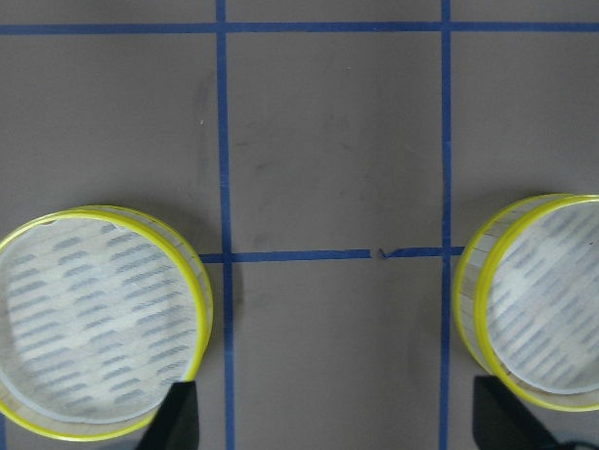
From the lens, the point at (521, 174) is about 50 cm away.
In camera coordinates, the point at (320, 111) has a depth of 48 cm.
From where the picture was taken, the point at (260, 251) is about 49 cm away.
